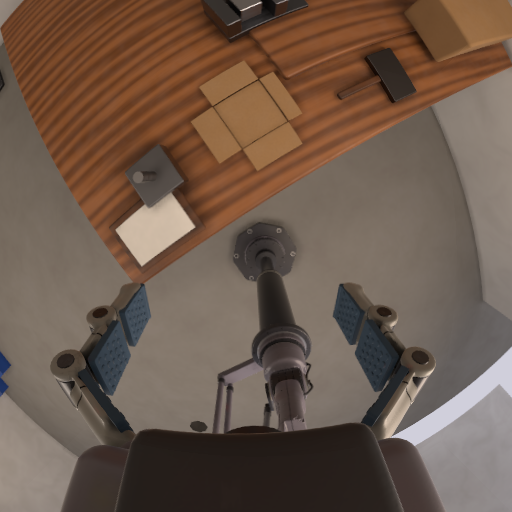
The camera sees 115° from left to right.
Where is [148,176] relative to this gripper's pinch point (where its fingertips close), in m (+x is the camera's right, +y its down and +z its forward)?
(-0.234, -0.204, 0.383)

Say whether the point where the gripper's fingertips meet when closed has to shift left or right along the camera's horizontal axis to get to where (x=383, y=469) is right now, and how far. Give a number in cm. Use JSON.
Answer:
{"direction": "right", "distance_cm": 2.2}

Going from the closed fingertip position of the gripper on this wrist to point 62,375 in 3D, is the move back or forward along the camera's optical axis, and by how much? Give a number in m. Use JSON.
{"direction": "back", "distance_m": 0.074}

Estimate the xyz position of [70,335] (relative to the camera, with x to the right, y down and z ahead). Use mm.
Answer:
(-1596, 684, 1720)

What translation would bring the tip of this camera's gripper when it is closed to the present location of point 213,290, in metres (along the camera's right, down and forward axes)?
(-0.263, 0.195, 1.462)

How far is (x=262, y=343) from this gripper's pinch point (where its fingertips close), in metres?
0.558

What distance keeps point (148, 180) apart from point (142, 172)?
3.6 cm

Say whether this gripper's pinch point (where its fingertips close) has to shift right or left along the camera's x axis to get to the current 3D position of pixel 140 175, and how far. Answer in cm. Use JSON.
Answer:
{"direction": "left", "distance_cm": 24.0}

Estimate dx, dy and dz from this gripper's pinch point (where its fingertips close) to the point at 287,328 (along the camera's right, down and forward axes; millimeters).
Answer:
(90, 166, 511)

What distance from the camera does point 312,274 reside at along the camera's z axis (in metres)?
1.581

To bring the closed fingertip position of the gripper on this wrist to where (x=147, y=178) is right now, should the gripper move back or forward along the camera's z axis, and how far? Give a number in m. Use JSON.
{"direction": "forward", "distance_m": 0.381}

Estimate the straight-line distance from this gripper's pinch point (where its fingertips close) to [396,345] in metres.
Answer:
0.082

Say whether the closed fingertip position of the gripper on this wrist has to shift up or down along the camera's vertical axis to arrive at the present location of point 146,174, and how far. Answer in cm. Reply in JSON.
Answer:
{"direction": "up", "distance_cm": 20.5}

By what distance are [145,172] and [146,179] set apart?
1.7cm

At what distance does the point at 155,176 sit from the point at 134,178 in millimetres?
79

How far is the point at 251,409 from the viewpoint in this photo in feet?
6.511

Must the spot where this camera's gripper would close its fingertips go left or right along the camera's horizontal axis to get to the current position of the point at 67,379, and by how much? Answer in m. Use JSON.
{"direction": "left", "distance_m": 0.058}

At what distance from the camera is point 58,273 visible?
5.049ft

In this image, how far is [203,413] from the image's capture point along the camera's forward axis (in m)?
2.000

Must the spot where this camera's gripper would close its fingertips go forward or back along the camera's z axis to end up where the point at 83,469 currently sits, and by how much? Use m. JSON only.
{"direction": "back", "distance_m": 0.108}
